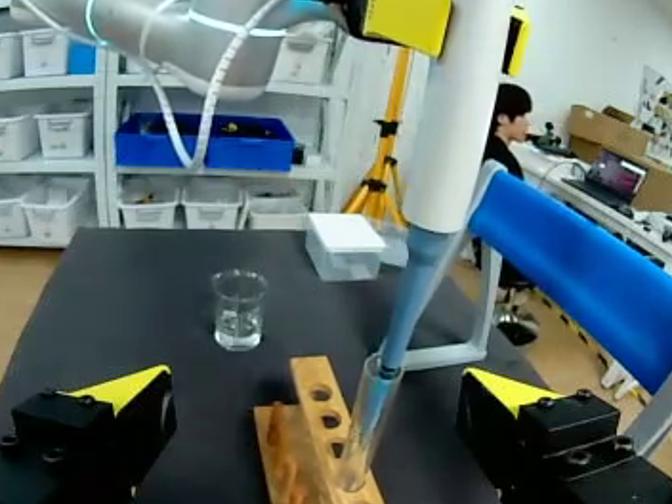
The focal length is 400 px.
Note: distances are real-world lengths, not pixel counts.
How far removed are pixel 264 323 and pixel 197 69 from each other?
0.338m

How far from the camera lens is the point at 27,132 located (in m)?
1.531

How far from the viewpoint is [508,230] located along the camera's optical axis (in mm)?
351

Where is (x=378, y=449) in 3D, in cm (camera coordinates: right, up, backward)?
(4.5, -20.3, -37.8)

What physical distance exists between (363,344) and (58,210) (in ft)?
5.846

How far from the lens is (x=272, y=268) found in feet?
2.197

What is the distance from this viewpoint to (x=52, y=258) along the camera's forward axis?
1777 millimetres

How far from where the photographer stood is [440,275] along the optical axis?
1.411 ft

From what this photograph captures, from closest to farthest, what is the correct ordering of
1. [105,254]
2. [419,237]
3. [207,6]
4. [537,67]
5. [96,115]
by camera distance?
[419,237], [207,6], [105,254], [96,115], [537,67]

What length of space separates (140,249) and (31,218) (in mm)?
1528

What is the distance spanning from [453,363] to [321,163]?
1723mm

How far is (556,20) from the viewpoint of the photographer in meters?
2.422

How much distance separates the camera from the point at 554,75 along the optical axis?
264.8cm

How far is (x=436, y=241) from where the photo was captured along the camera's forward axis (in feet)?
0.490

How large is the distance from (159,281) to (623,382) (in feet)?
6.731

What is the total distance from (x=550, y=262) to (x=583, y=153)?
3137 millimetres

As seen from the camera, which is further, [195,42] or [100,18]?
[100,18]

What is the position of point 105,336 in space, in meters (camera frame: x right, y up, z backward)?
(-0.290, -0.112, -0.445)

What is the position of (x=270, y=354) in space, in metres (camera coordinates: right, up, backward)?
(-0.081, -0.127, -0.485)

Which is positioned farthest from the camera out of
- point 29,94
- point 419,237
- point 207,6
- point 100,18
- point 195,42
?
point 29,94

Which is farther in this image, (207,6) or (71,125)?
(71,125)

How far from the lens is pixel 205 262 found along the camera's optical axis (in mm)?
646

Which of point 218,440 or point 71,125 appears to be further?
point 71,125
